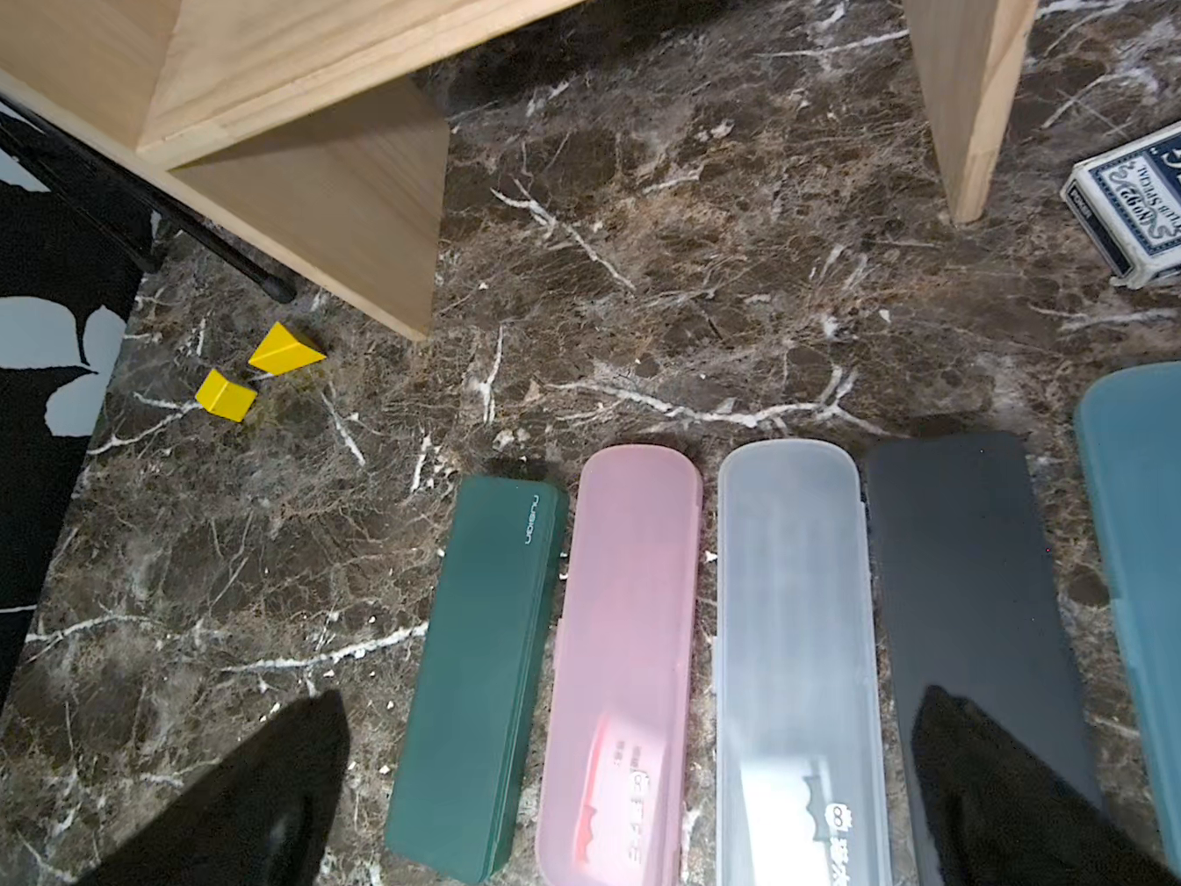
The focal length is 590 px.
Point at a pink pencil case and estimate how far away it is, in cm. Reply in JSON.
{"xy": [609, 813], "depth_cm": 29.9}
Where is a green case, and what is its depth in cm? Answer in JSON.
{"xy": [475, 692], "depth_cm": 34.0}
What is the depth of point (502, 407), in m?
0.421
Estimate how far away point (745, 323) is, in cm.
37.1
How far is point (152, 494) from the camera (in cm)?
53.5
